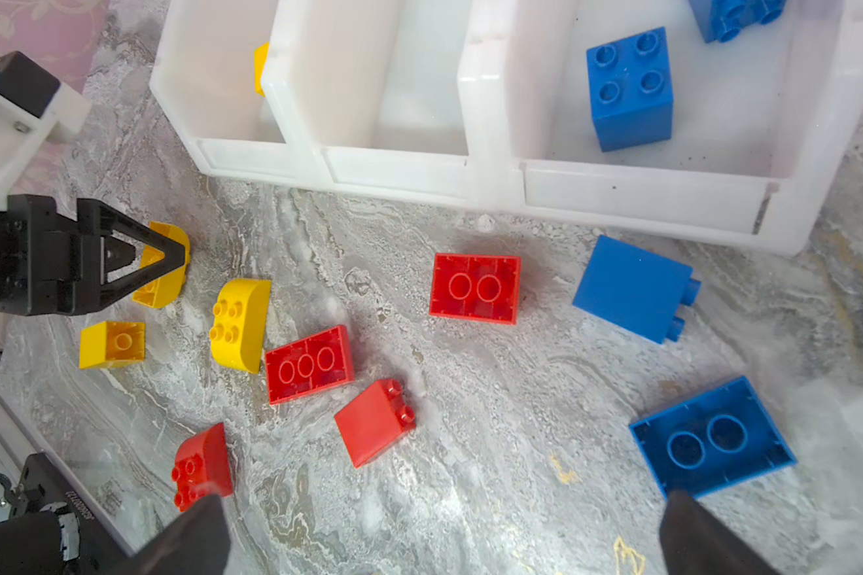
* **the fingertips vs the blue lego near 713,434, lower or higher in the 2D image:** lower
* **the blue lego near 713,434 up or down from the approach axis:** down
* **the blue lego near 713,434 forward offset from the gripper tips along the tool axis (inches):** 2.5
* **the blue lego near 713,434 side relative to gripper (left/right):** right
